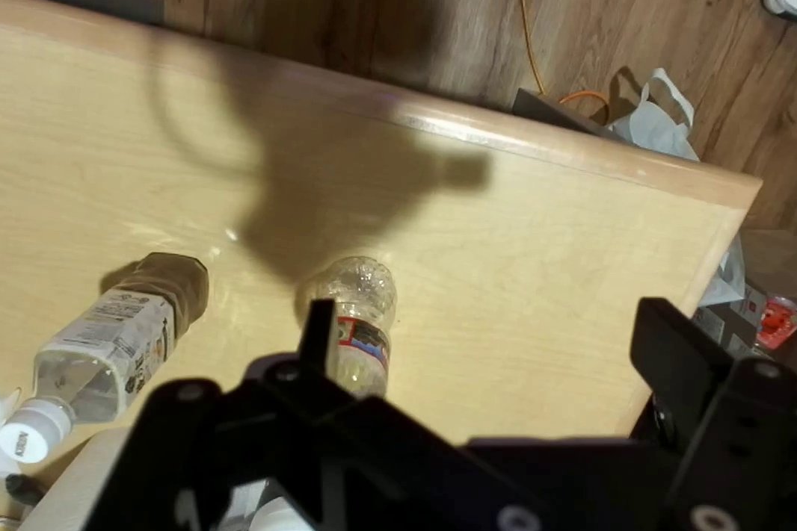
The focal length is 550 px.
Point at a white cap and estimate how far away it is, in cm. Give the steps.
Pixel: (35, 429)
Edge pixels: (14, 412), (52, 447)
Apparent size = √((52 − 14)² + (447 − 412)²) = 52 px
True size ≈ 2.9 cm
Depth = focal length × true size / apparent size = 550 × 2.9 / 52 = 30.7 cm
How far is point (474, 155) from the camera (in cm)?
45.1
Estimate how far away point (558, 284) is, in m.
0.492
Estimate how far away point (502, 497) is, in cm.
7.3
